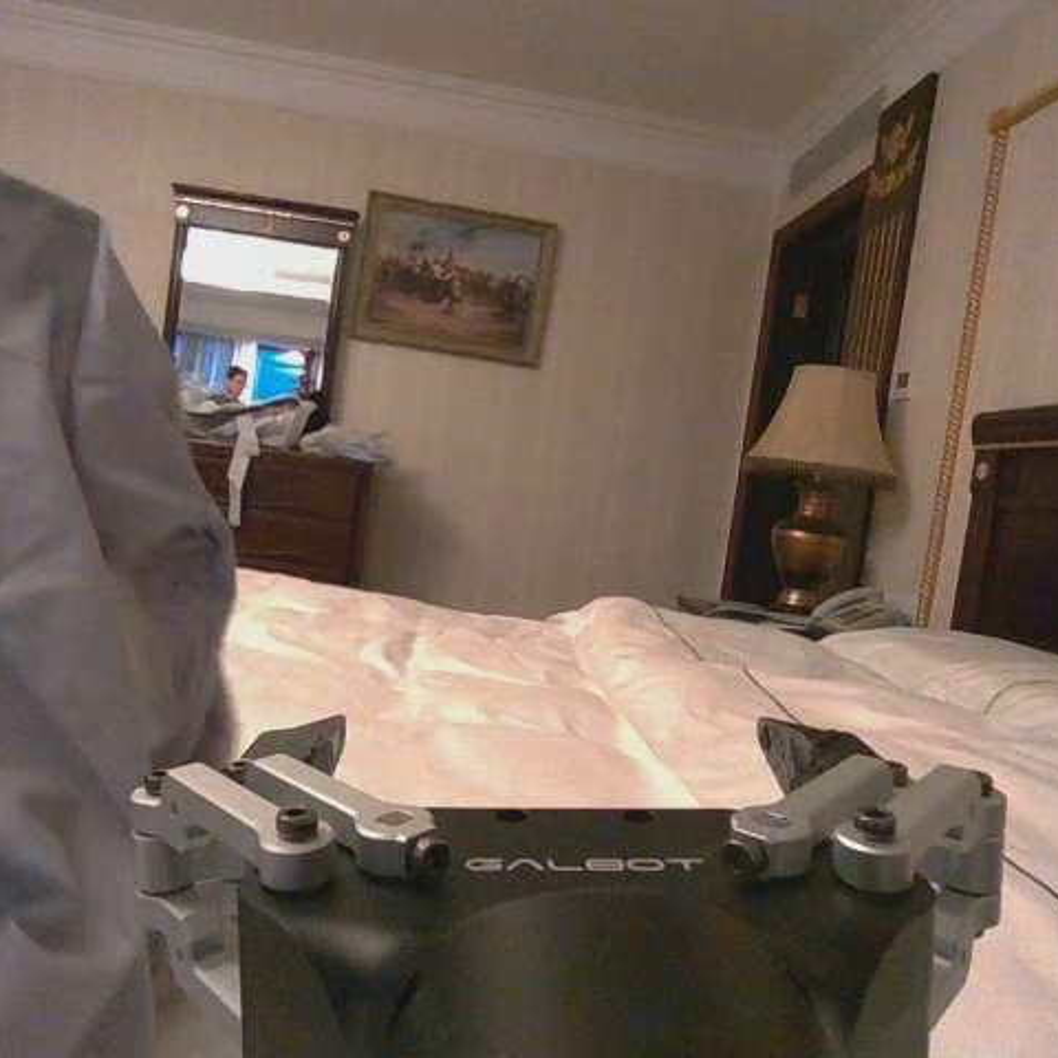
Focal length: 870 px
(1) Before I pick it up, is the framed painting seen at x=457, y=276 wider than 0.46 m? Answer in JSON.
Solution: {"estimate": true}
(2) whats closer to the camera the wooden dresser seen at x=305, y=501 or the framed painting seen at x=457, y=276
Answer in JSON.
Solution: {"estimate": "wooden dresser"}
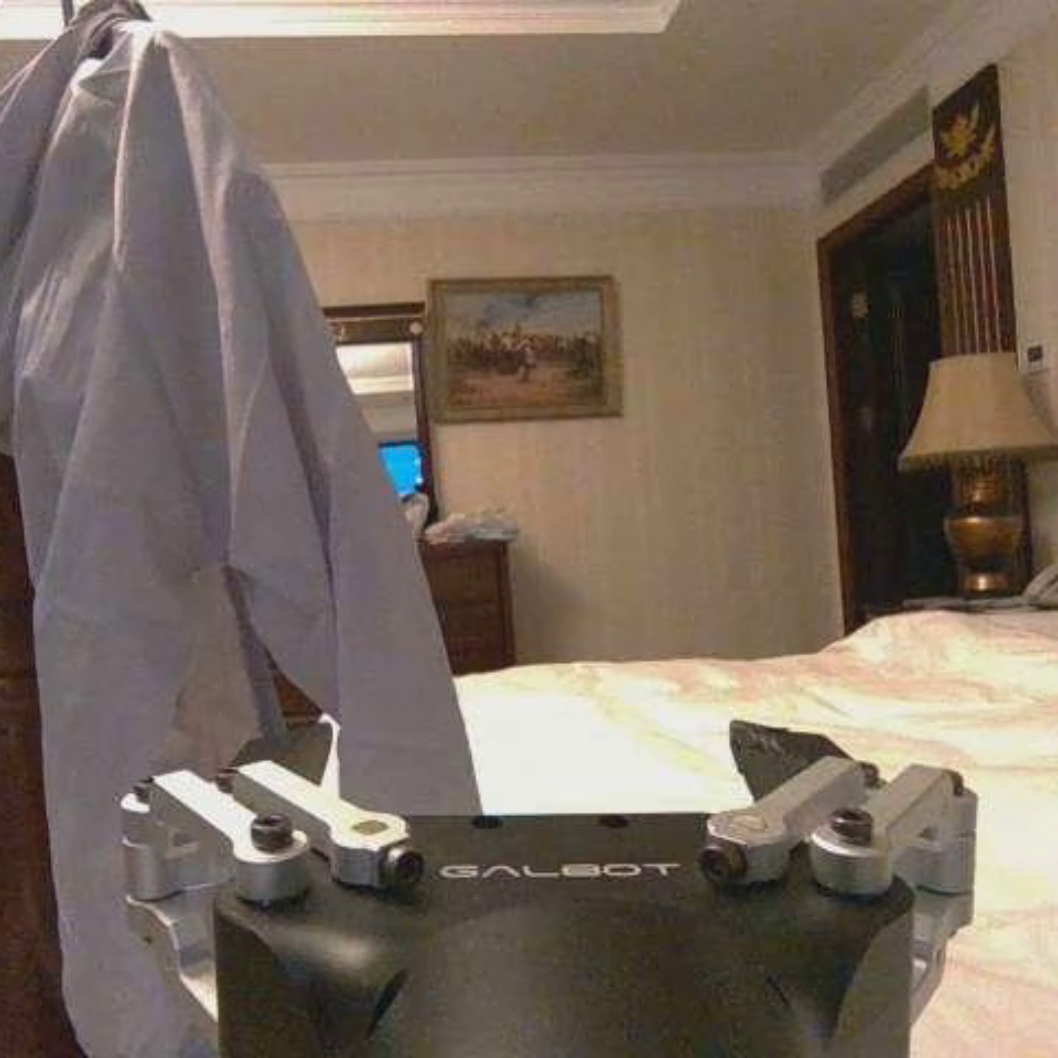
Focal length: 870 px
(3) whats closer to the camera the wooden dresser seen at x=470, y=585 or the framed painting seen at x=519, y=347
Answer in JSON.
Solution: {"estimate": "wooden dresser"}
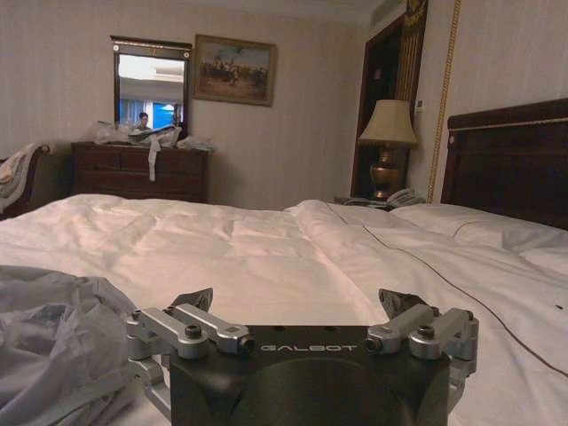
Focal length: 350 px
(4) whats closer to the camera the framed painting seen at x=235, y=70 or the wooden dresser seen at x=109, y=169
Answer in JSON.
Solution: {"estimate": "wooden dresser"}
